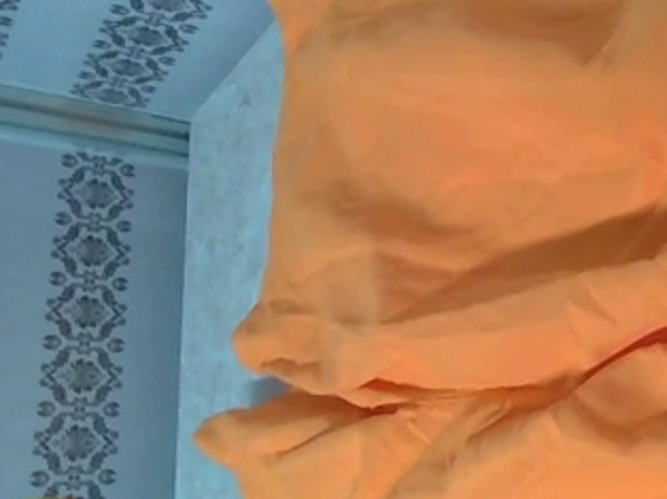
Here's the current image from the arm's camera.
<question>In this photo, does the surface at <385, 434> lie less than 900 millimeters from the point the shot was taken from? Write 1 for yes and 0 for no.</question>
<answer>1</answer>
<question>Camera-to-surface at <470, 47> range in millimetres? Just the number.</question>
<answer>339</answer>
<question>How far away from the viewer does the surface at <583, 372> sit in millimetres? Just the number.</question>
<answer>273</answer>
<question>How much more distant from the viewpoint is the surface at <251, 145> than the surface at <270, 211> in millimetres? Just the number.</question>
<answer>92</answer>
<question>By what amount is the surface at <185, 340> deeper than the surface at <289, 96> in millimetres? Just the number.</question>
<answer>176</answer>
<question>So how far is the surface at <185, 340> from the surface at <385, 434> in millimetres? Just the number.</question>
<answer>408</answer>
